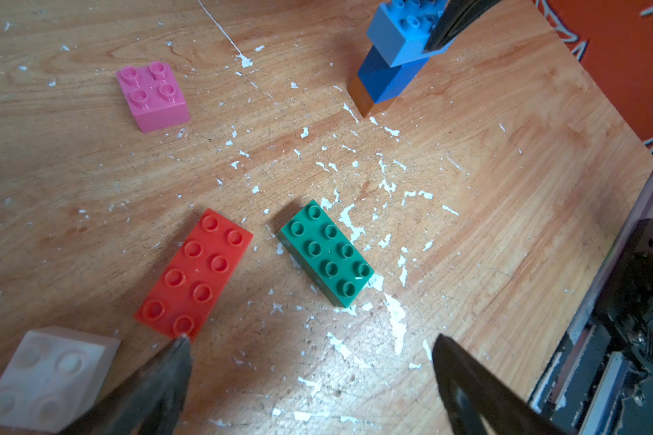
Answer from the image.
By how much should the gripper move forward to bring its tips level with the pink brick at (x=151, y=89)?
Something like 11 centimetres.

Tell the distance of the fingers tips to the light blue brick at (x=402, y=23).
My estimate: 19 centimetres.

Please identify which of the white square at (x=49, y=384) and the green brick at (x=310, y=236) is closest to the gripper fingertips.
Should be the green brick.

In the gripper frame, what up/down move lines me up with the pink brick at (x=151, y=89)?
Shift 8 centimetres up.

